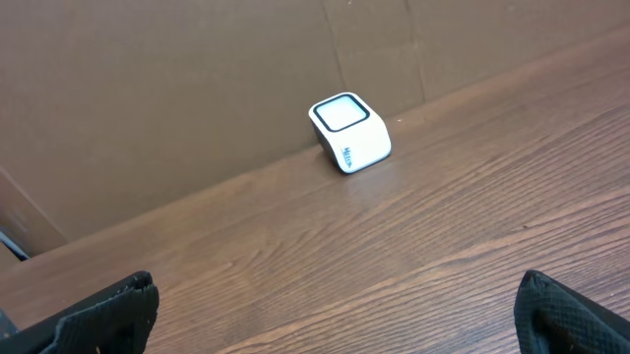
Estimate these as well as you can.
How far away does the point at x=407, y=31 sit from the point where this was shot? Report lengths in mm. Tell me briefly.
In camera coordinates, the point at x=407, y=31 has a depth of 577 millimetres.
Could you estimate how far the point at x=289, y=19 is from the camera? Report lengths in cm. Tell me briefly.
Measured from the camera, the point at x=289, y=19 is 54 centimetres away.
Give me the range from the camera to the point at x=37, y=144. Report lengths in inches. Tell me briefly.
Measured from the camera, the point at x=37, y=144 is 23 inches away.
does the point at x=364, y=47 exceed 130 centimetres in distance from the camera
no
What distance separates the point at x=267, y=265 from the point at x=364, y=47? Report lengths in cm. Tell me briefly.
Taking depth into account, the point at x=267, y=265 and the point at x=364, y=47 are 42 centimetres apart.
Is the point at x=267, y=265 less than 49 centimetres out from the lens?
yes
